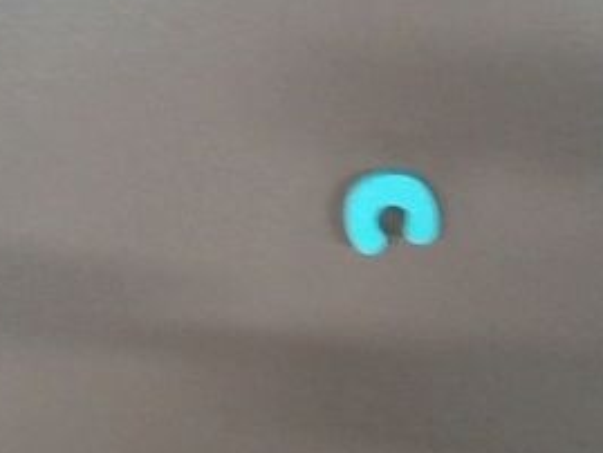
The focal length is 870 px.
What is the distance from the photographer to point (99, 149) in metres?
0.247

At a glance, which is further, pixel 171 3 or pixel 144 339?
pixel 144 339

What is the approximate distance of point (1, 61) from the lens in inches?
9.49

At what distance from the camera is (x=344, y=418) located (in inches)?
10.53

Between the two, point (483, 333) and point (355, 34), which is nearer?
point (355, 34)

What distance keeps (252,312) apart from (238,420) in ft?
0.116

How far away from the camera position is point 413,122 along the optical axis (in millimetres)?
244

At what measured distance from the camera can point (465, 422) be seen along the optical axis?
26.7 cm

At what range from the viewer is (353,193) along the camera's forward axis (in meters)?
0.241

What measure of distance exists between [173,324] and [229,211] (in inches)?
1.53

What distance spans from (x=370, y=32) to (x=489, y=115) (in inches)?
1.59

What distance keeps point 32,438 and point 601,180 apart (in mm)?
188

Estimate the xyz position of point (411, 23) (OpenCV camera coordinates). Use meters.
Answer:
(0.030, -0.056, 0.238)

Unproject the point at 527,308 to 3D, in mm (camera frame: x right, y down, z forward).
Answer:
(66, 24, 258)

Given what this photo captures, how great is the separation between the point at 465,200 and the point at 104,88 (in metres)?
0.107

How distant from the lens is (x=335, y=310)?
0.849 feet

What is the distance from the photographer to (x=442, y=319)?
10.20 inches

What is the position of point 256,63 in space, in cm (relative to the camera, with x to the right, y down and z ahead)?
(-1.3, -4.5, 24.1)

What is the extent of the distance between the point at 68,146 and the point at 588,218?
150 mm

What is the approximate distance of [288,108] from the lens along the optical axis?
244 mm
